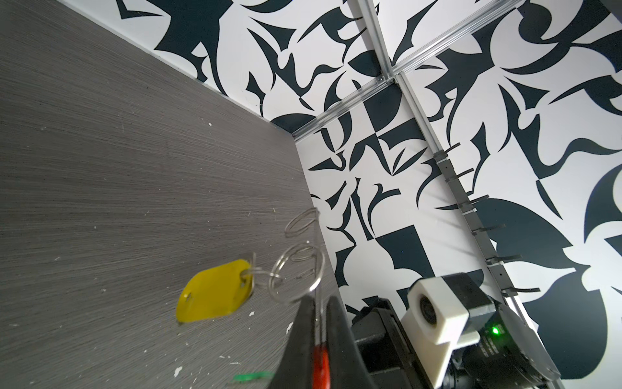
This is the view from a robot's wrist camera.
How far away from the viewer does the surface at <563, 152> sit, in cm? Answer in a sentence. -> The surface at <563, 152> appears at a camera distance of 56.4 centimeters.
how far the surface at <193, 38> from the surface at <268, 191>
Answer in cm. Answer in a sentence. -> The estimated distance from the surface at <268, 191> to the surface at <193, 38> is 36.2 centimeters.
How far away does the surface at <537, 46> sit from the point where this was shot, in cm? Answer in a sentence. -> The camera sees the surface at <537, 46> at a depth of 61.3 centimeters.
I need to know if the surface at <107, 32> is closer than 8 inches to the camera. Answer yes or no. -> no
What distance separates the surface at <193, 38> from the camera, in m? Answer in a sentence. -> Measured from the camera, the surface at <193, 38> is 0.468 meters away.
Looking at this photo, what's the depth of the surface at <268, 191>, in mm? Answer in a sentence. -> The surface at <268, 191> has a depth from the camera of 598 millimeters.
